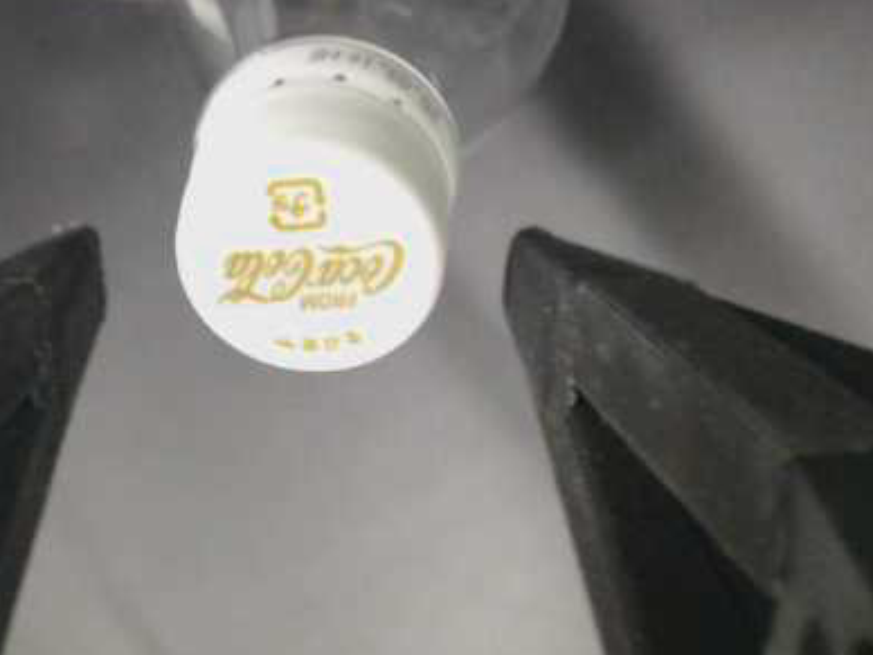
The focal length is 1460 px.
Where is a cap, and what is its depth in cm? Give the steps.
Location: (318, 235)
Endpoints: (294, 371), (338, 36)
Apparent size = √((338 − 294)² + (371 − 36)²) = 338 px
Actual size ≈ 4.1 cm
Depth = focal length × actual size / apparent size = 1460 × 4.1 / 338 = 17.7 cm
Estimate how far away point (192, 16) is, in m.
0.23
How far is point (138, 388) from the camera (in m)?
0.43
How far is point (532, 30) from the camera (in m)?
0.23
